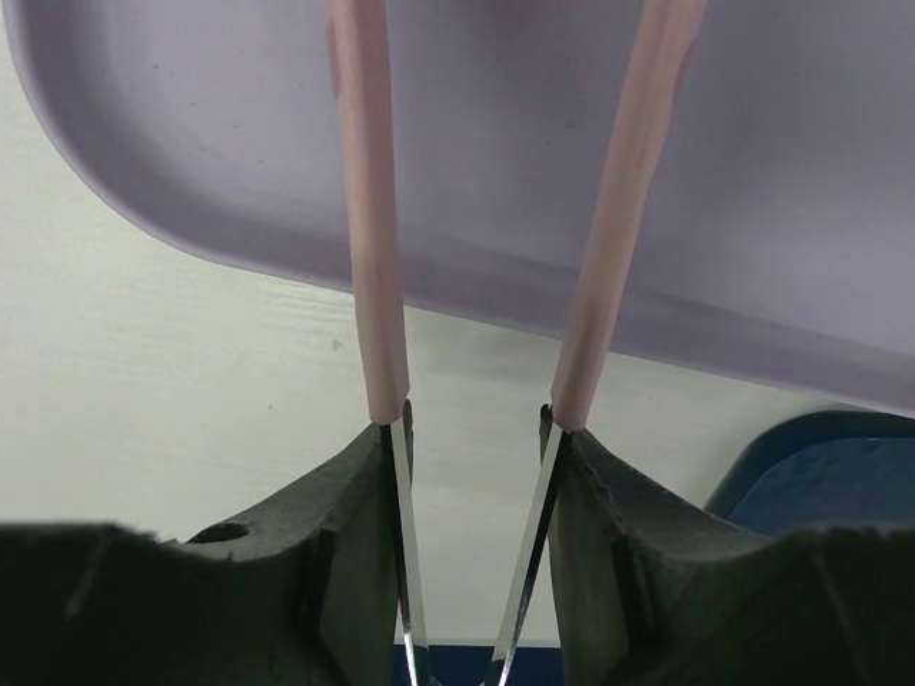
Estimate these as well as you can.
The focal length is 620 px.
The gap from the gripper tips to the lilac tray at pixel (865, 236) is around 10.0 centimetres.
